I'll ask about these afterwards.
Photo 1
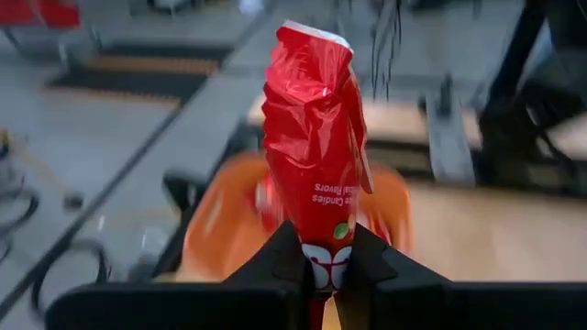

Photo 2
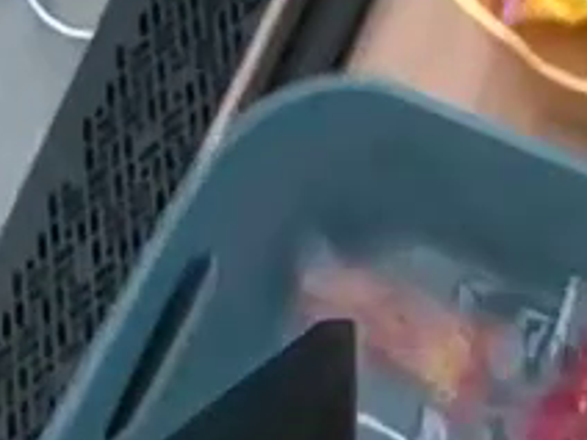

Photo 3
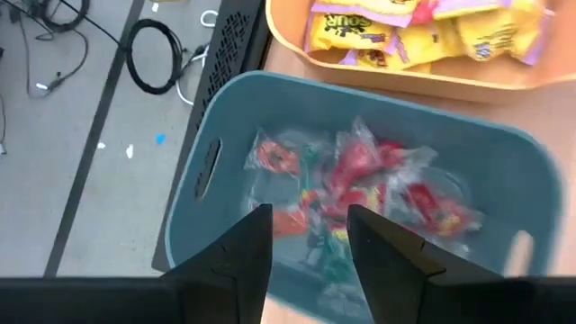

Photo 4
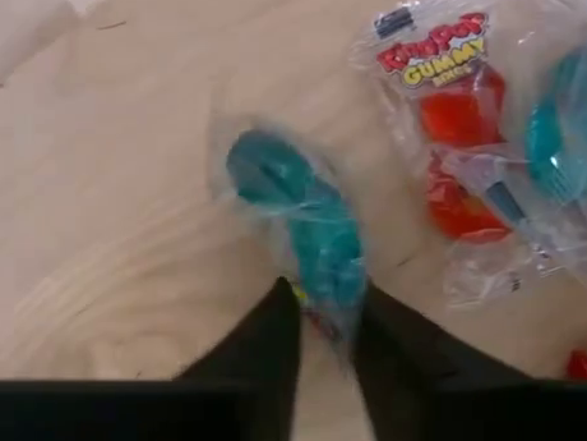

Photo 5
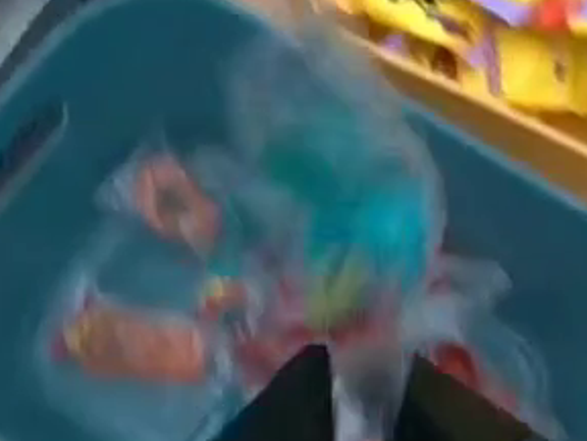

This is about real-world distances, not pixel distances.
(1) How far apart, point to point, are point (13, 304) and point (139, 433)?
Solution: 6.0 centimetres.
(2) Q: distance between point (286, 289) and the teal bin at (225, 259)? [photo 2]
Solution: 3.1 centimetres.
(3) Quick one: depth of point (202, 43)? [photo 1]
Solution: 308.7 centimetres.
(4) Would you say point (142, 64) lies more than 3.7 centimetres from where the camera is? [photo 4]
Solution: Yes.
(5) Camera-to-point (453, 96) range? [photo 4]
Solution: 9.1 centimetres.
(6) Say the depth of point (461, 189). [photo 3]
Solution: 21.2 centimetres.
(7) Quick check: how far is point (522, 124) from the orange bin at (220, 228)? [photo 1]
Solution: 34.6 centimetres.
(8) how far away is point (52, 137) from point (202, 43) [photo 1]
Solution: 164.1 centimetres.
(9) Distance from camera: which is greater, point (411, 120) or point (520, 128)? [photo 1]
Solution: Point (411, 120).
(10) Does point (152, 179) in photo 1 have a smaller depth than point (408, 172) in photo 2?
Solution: No.
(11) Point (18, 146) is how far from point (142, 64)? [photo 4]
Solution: 3.5 centimetres.
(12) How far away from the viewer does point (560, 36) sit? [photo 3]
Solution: 21.2 centimetres.
